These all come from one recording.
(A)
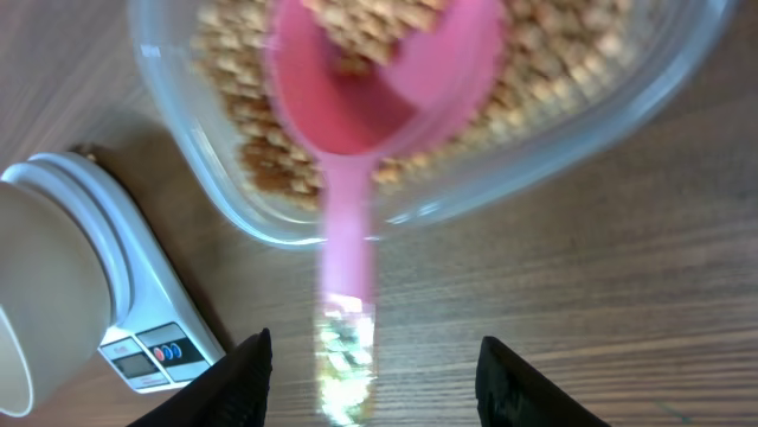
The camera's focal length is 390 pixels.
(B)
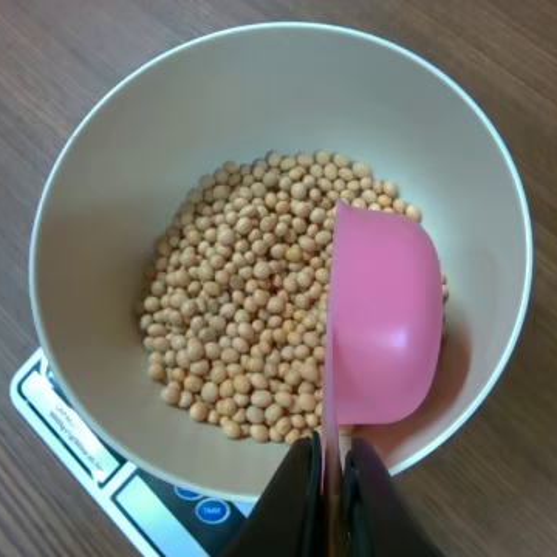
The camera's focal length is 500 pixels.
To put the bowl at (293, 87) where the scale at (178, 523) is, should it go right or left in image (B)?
Left
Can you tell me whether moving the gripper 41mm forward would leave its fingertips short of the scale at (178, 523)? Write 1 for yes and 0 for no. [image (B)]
1
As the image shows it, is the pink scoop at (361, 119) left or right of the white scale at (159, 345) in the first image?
Right
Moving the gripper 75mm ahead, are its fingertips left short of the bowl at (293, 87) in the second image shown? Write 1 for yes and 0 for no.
1
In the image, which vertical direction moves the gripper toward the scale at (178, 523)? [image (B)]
Down
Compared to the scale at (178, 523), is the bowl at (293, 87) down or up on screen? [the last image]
Up
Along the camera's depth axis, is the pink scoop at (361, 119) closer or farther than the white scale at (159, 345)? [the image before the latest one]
Closer
